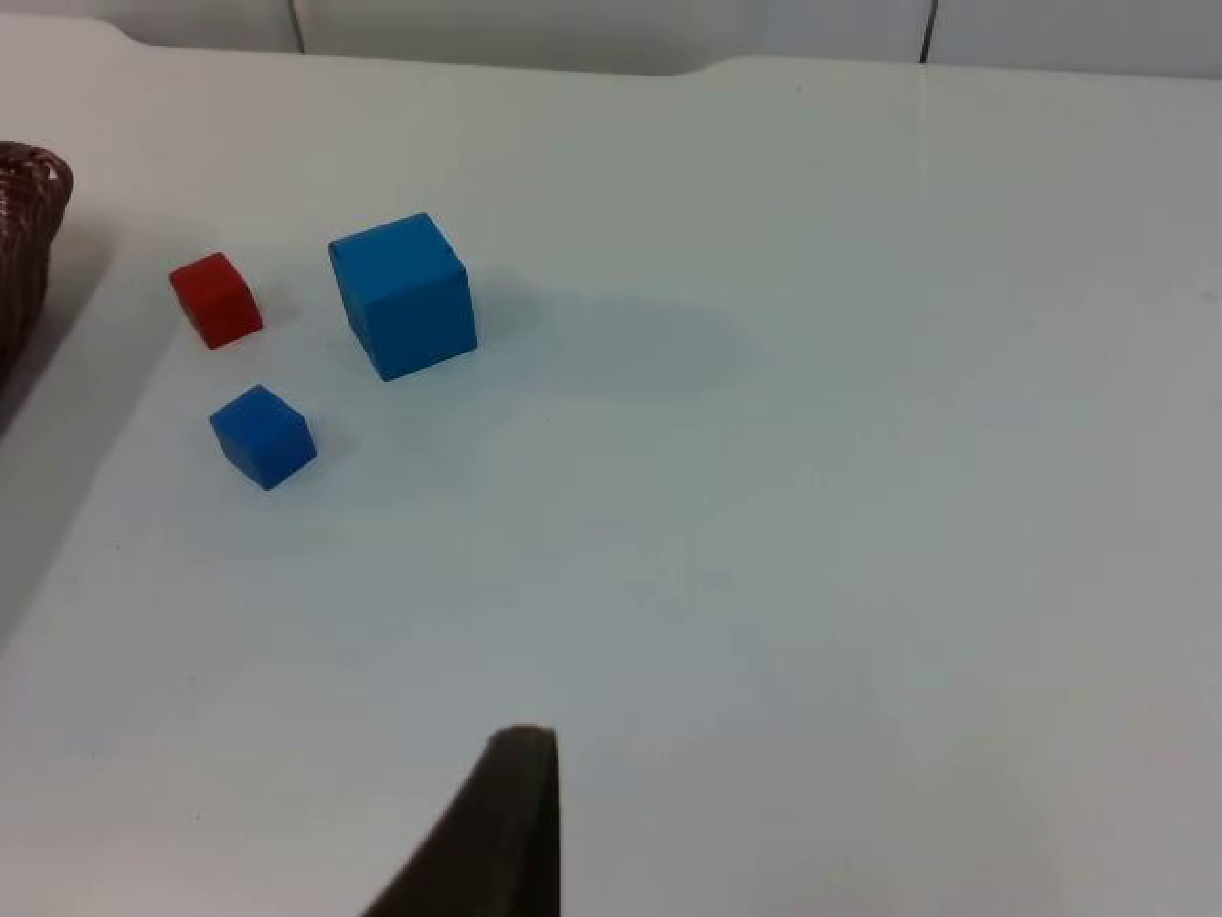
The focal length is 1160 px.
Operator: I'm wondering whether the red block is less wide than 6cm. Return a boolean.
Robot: True
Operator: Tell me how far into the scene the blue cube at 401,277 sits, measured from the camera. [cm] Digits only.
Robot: 51.8
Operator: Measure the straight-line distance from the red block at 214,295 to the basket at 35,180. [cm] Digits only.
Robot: 9.5
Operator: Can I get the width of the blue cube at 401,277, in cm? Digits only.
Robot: 5.7
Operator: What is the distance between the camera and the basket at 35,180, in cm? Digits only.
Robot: 54.3
